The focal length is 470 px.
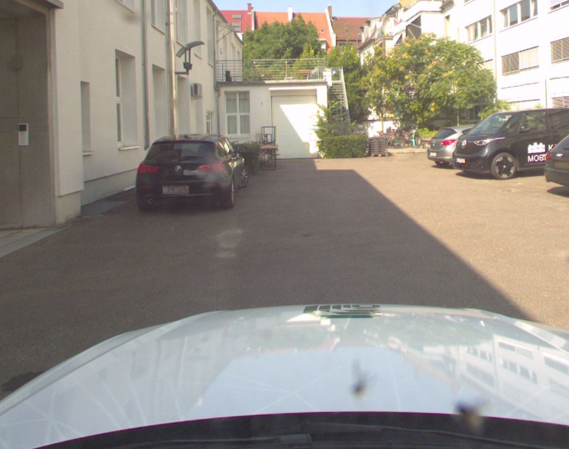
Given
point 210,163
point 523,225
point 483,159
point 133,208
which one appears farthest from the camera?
point 483,159

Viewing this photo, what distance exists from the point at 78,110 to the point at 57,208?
1697 millimetres

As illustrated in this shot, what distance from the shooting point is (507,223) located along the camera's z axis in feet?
22.7

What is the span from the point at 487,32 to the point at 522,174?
22.9 metres

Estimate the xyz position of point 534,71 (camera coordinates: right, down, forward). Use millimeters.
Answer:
(14897, -8759, 25260)

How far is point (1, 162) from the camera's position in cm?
770

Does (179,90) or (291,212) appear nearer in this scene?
(291,212)

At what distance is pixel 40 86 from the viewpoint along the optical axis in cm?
751

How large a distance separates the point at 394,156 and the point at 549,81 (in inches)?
400

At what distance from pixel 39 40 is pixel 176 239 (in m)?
3.72

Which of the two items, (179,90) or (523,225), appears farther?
(179,90)

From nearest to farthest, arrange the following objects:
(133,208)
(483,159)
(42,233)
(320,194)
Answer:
1. (42,233)
2. (133,208)
3. (320,194)
4. (483,159)

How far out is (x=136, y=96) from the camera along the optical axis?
12745mm

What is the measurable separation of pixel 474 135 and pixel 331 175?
4508mm

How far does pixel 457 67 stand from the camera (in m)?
28.0

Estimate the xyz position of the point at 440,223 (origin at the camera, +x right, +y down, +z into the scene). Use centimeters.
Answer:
(244, -1, 718)

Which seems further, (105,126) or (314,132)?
(314,132)

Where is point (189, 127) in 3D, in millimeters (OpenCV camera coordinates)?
(-3602, -3756, 18386)

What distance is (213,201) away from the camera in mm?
9289

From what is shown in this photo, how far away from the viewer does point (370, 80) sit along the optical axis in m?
34.5

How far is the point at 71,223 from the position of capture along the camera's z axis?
325 inches

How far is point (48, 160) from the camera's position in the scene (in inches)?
305

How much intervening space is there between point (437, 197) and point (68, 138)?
707 centimetres
